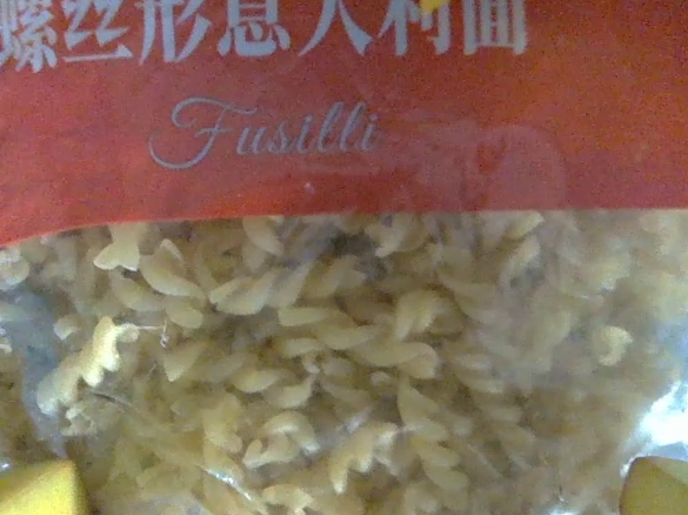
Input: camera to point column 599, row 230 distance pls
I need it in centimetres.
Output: Maybe 8 cm.
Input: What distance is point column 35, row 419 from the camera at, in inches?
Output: I'd say 3 in.
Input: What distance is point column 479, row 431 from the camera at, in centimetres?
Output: Maybe 9 cm.
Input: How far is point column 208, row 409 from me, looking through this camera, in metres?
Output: 0.08 m or so.
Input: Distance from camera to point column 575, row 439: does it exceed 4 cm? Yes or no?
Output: Yes.
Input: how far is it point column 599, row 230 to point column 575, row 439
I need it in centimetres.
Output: ~4 cm
